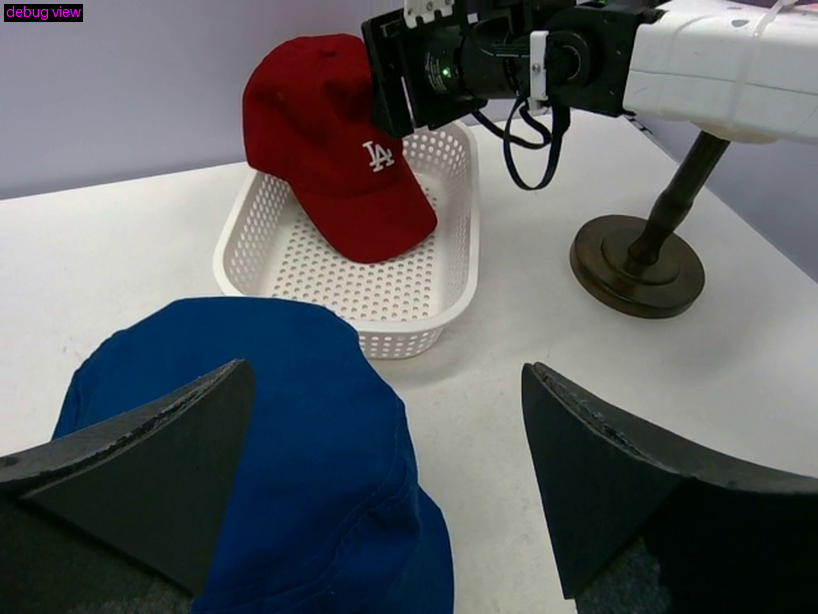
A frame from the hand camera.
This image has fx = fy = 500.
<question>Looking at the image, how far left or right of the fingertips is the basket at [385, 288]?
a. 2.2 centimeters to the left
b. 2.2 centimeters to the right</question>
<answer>a</answer>
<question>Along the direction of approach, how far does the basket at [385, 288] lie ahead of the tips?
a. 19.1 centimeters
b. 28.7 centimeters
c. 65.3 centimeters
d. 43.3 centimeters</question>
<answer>b</answer>
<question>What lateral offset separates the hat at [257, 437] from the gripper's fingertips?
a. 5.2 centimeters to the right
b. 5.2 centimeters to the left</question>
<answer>b</answer>
